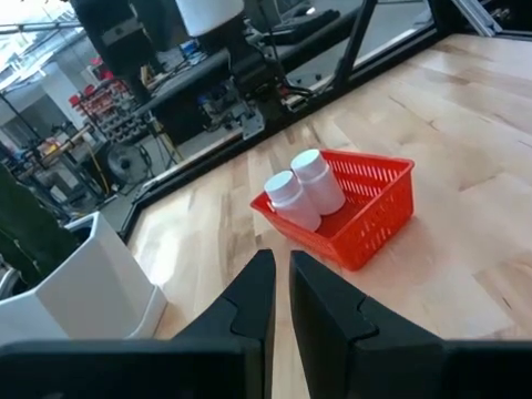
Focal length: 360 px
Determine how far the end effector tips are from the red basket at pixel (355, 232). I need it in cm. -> 23.0 centimetres from the fingertips.
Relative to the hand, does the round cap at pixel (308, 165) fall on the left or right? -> From what I can see, right.
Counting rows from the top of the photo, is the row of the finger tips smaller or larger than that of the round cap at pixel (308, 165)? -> The row number is larger for the finger tips.
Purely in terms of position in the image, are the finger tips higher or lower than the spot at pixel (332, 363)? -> The finger tips are higher in the image.
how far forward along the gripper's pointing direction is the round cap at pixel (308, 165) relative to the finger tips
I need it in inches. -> Something like 11.4 inches.
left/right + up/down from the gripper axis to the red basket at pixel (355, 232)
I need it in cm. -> Move 8.5 centimetres to the right and 8.0 centimetres down.
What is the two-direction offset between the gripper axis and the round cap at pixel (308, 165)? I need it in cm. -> Aligning the claw with the round cap at pixel (308, 165) in the gripper frame takes 5.4 centimetres to the right and 4.1 centimetres down.
